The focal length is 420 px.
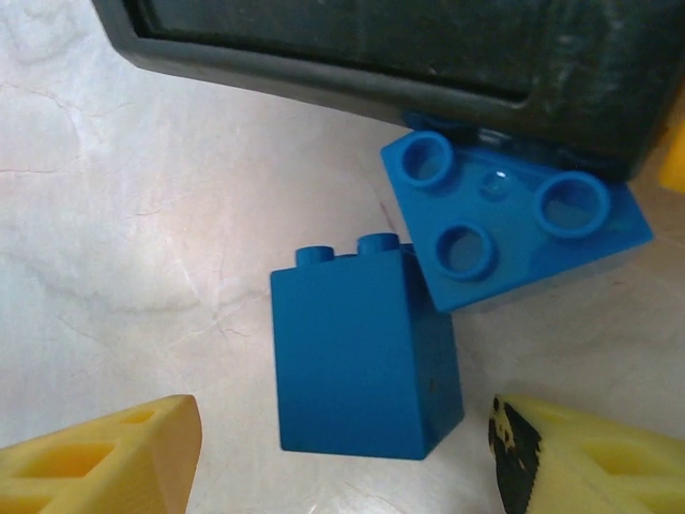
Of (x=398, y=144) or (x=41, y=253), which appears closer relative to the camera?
(x=398, y=144)

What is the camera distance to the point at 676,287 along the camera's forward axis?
8.4 cm

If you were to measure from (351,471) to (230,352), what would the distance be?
0.174 feet

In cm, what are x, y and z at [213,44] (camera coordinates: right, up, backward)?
(-2.4, 4.2, -8.2)

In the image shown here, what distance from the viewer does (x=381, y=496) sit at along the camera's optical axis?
10.8 cm

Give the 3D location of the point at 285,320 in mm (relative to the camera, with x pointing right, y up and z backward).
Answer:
(-11, -13, -91)

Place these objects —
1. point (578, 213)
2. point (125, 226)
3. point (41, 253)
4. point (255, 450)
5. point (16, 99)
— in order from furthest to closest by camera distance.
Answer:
point (16, 99) → point (41, 253) → point (125, 226) → point (255, 450) → point (578, 213)

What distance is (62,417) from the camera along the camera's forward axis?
179 millimetres

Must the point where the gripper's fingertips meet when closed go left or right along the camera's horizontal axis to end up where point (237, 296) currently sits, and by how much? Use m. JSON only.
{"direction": "left", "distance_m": 0.035}

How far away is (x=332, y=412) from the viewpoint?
8.4cm

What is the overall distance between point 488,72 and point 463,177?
1.6 cm

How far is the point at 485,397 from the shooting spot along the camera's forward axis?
0.324ft

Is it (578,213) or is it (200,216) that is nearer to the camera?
(578,213)

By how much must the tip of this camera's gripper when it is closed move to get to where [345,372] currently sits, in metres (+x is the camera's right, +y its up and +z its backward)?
(0.000, 0.013, 0.010)

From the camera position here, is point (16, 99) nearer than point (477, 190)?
No

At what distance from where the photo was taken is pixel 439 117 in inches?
2.52

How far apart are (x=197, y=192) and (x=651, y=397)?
14.3 centimetres

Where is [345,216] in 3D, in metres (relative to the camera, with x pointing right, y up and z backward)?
(0.002, 0.012, -0.122)

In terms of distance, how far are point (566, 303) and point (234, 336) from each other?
3.81 inches

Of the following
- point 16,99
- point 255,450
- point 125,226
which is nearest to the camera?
point 255,450

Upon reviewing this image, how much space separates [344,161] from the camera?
124 millimetres

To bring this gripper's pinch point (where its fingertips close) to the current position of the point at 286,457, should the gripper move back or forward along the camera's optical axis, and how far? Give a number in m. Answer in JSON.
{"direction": "forward", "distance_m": 0.031}

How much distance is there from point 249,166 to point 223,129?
21mm

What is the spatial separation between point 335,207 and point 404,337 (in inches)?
2.24

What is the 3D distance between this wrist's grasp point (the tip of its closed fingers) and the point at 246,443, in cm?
5.3

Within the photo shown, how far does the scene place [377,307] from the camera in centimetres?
8.0

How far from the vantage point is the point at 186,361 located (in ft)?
0.482
